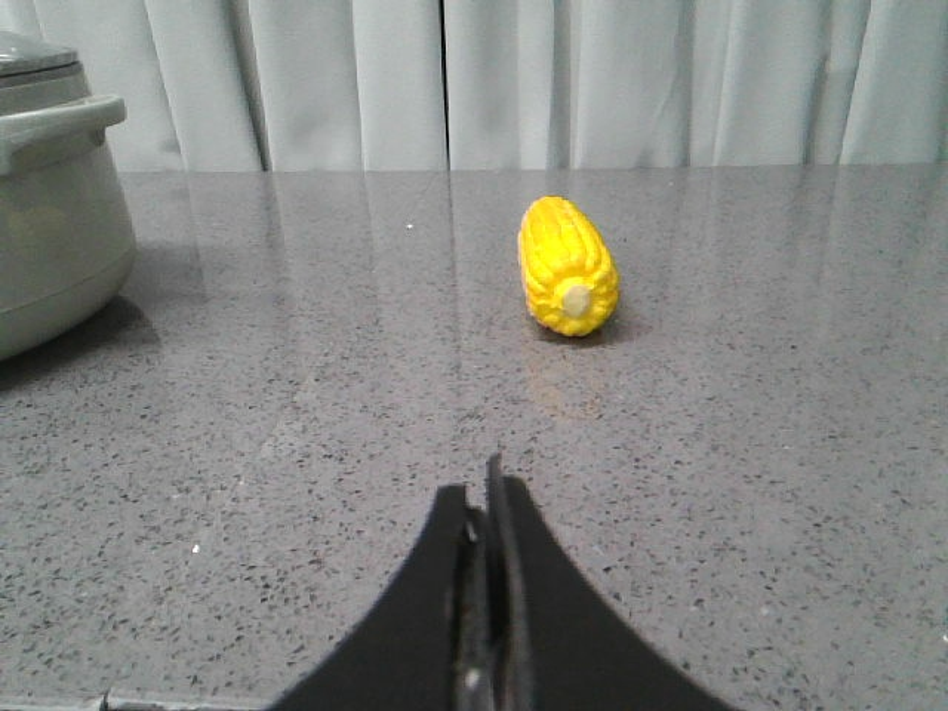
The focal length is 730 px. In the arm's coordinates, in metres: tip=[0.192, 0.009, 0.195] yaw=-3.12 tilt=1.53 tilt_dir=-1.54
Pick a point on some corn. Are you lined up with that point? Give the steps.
Corn: at (568, 265)
Spot straight below the gripper: below the image
Error right in the image ≈ 0.040 m
Error up in the image ≈ 0.248 m
Image right, in the arm's axes = (cos(yaw), sin(yaw)) = (cos(-3.12), sin(-3.12)) = (-1.000, -0.022)
Image up, in the arm's axes = (-sin(yaw), cos(yaw)) = (0.022, -1.000)
Move = error right × image right + error up × image up = 0.040 × (-1.000, -0.022) + 0.248 × (0.022, -1.000) = (-0.035, -0.249) m
New position = tip + move = (0.192, 0.009) + (-0.035, -0.249) = (0.157, -0.240) m
Length of the move = √((-0.035)² + (-0.249)²) = 0.251 m
Lined up (within 0.02 m)? 0.251 ≥ 0.02, so no
